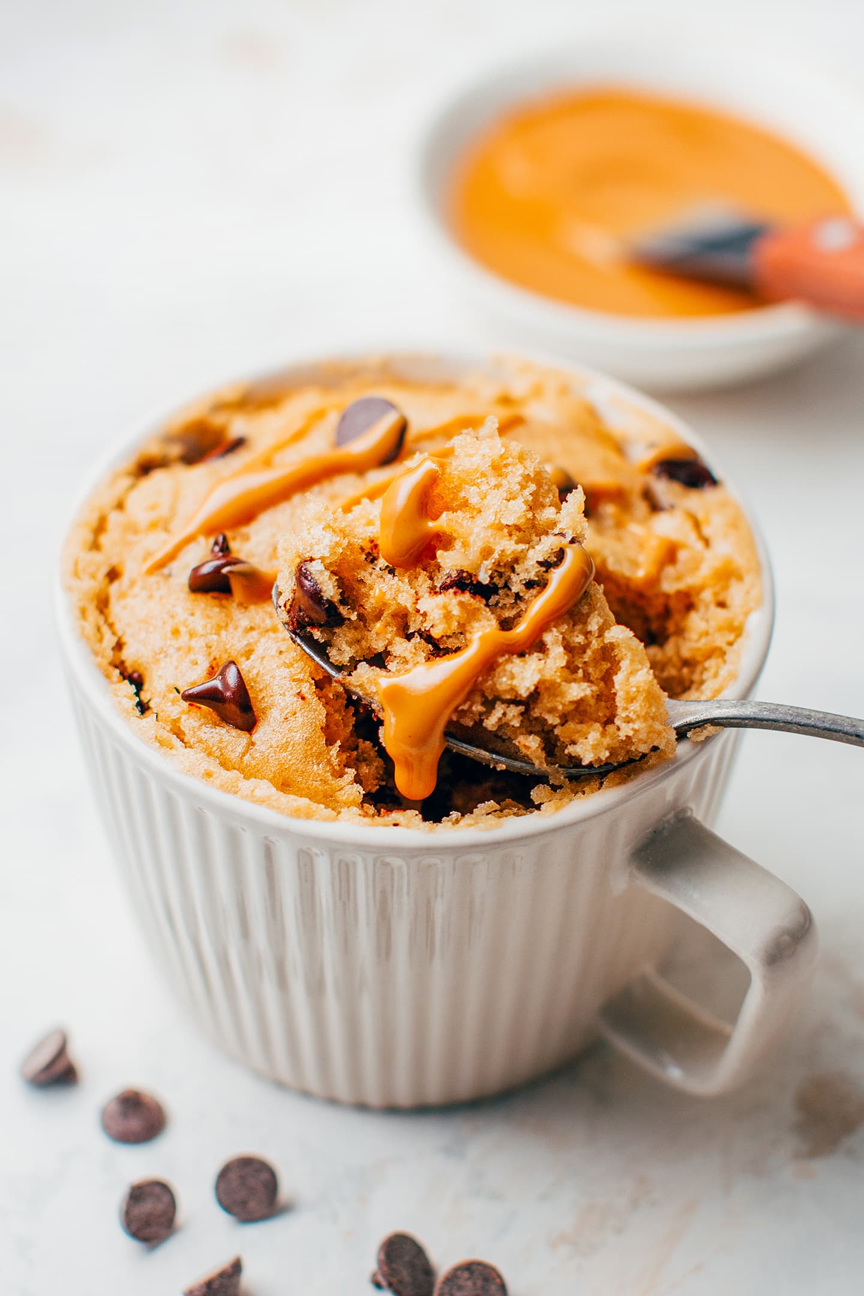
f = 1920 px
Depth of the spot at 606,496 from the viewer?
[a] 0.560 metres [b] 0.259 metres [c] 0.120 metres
b
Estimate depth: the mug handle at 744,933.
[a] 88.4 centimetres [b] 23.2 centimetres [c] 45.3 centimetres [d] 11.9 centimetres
b
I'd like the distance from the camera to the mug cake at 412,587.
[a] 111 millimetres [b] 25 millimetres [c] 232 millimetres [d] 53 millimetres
c
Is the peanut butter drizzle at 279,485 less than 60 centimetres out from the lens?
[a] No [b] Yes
b
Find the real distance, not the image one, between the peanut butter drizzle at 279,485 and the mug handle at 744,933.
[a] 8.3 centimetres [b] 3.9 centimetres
a
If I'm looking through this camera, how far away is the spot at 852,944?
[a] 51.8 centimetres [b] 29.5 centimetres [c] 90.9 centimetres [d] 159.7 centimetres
b
